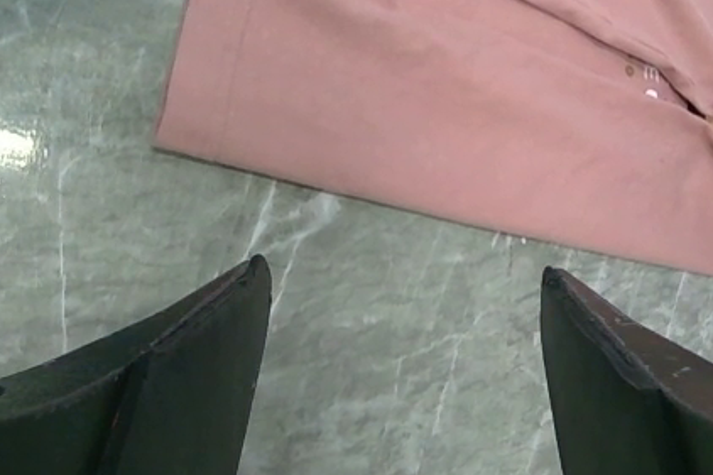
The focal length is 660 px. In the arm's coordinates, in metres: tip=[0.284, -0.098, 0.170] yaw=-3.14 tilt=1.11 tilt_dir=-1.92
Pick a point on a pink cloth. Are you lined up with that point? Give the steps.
Pink cloth: at (438, 26)
Spot straight below the gripper: (209, 276)
Error right in the image ≈ 0.107 m
Error up in the image ≈ 0.131 m
Image right, in the arm's axes = (cos(yaw), sin(yaw)) = (cos(-3.14), sin(-3.14)) = (-1.000, -0.002)
Image up, in the arm's axes = (-sin(yaw), cos(yaw)) = (0.002, -1.000)
Move = error right × image right + error up × image up = 0.107 × (-1.000, -0.002) + 0.131 × (0.002, -1.000) = (-0.107, -0.131) m
New position = tip + move = (0.284, -0.098) + (-0.107, -0.131) = (0.177, -0.229) m
Length of the move = √((-0.107)² + (-0.131)²) = 0.169 m
Lined up (within 0.02 m)? 0.169 ≥ 0.02, so no
